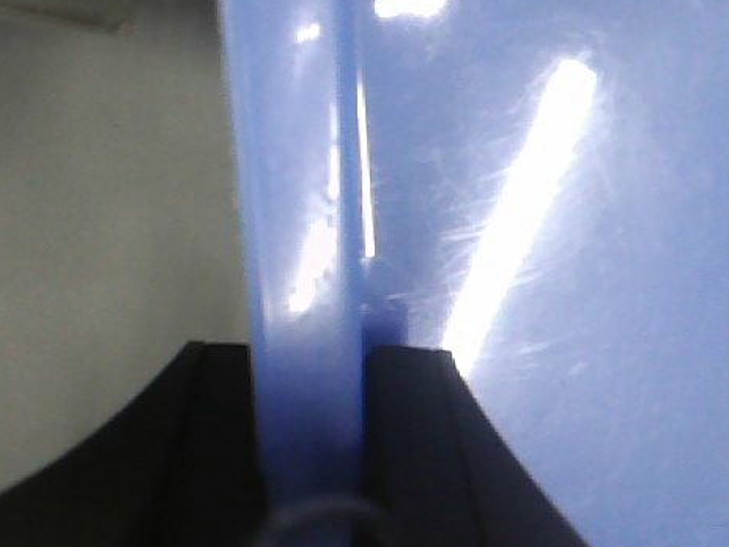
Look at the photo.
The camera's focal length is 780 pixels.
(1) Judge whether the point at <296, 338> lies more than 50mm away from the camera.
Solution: yes
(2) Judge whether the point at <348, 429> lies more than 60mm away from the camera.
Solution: yes
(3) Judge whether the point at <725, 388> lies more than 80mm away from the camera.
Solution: yes
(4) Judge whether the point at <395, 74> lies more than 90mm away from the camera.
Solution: yes
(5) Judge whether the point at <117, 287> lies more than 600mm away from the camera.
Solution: yes
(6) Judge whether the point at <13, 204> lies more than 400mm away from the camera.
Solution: yes
